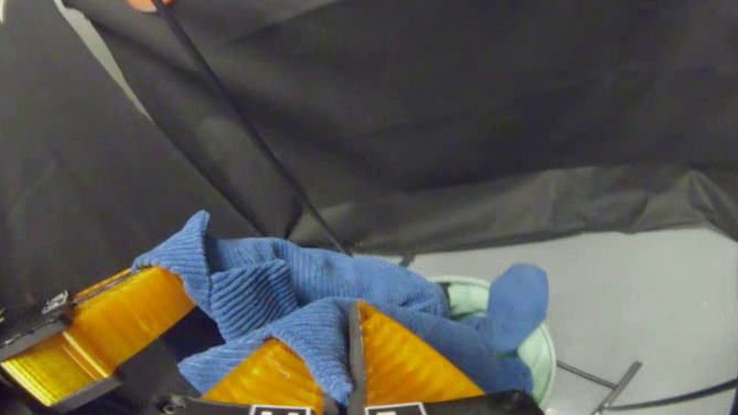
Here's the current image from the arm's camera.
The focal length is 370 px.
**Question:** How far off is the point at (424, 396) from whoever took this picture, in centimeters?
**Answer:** 8.9 cm, roughly.

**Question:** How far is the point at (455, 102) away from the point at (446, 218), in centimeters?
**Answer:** Estimated: 45.5 cm.

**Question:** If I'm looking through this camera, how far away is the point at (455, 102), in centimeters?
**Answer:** About 75.9 cm from the camera.

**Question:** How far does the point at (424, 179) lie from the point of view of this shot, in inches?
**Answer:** Around 40.0 in.

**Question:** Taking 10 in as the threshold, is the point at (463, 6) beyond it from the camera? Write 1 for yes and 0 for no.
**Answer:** 1

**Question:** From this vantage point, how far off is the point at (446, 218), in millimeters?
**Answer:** 1094 mm or so.

